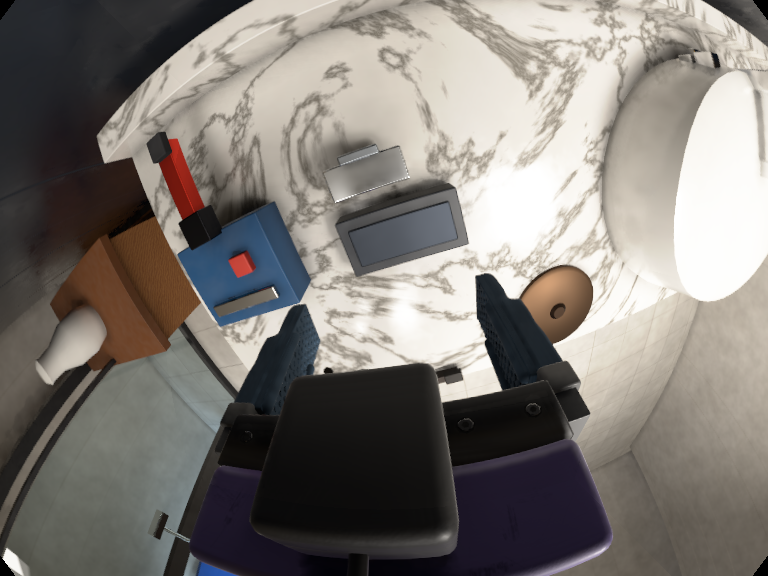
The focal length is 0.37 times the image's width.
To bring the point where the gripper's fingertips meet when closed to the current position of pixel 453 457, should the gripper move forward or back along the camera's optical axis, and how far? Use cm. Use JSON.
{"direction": "back", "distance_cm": 10.4}

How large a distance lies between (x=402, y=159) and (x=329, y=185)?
7.5 centimetres

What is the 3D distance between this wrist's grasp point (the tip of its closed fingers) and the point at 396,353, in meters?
0.298

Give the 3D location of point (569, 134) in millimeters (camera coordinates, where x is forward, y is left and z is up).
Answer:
(271, -239, 198)

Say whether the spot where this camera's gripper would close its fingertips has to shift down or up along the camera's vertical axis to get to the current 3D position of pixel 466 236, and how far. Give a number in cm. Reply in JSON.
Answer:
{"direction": "up", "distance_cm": 7.1}

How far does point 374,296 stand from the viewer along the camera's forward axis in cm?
39.1

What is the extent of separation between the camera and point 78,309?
0.659 meters

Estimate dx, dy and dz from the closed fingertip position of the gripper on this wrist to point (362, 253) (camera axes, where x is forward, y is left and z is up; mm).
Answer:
(159, 29, 52)

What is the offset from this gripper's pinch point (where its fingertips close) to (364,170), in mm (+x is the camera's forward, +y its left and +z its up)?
(96, 24, 125)

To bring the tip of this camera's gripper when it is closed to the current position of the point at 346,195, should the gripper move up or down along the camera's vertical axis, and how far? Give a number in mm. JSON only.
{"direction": "up", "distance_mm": 104}

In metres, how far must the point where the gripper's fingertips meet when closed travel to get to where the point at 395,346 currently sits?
0.287

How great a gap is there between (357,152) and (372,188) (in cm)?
3.9

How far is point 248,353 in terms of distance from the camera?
45.3 cm

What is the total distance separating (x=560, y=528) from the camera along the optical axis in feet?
0.104

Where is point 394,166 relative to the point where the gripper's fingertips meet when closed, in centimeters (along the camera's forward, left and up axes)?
(9.4, -0.5, 12.8)

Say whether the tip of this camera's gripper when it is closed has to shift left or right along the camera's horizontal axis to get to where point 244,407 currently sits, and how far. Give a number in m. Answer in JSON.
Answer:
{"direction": "left", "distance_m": 0.056}

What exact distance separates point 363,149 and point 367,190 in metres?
0.042

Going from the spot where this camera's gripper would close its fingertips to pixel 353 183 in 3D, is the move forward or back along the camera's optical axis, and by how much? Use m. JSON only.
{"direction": "forward", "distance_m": 0.103}

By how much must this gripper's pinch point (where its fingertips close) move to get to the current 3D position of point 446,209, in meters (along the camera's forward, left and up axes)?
(0.132, -0.062, 0.097)

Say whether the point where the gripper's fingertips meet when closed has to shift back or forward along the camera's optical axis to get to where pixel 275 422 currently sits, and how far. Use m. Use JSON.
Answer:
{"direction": "back", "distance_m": 0.086}
